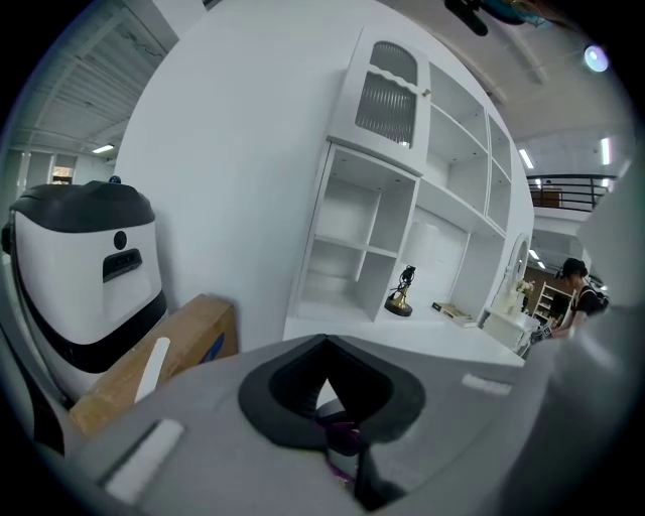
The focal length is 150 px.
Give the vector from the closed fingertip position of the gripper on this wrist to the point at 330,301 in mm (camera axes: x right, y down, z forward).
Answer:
(12, 107, 457)

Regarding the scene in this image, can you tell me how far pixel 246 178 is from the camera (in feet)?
1.75

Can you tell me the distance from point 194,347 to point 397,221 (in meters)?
0.71

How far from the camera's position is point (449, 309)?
698 millimetres

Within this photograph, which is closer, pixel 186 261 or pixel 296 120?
pixel 296 120

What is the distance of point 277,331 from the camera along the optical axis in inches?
28.03

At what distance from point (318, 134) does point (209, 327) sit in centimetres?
81.5

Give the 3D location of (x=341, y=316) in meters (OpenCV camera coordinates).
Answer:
(0.054, 0.190, 0.485)

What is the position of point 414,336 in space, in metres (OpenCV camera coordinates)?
(0.318, 0.271, 0.461)

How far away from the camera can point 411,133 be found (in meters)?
0.34

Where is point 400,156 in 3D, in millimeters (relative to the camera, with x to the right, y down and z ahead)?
(209, -284, 347)

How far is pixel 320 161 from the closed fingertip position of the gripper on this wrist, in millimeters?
383

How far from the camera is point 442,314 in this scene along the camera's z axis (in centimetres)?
68.4

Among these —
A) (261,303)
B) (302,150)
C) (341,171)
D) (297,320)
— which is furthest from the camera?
(261,303)

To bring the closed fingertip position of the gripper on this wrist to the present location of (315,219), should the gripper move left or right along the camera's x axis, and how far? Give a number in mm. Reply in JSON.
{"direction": "left", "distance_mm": 30}

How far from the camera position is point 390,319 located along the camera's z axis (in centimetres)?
52.6

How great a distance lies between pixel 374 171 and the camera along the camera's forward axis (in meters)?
0.41

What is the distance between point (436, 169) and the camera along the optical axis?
2.020ft

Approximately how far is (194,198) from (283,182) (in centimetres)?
41.2

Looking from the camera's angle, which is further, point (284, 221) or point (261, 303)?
point (261, 303)

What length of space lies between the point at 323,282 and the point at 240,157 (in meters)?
0.64

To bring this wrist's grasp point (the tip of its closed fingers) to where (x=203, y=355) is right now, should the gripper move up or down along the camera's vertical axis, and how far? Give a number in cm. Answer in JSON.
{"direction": "down", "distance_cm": 22.3}

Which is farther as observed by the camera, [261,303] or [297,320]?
[261,303]

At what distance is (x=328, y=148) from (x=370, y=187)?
0.951 feet

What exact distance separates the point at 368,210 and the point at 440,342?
60.1 centimetres

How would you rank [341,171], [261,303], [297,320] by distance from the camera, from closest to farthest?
[297,320]
[341,171]
[261,303]

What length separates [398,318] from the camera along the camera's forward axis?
1.770ft
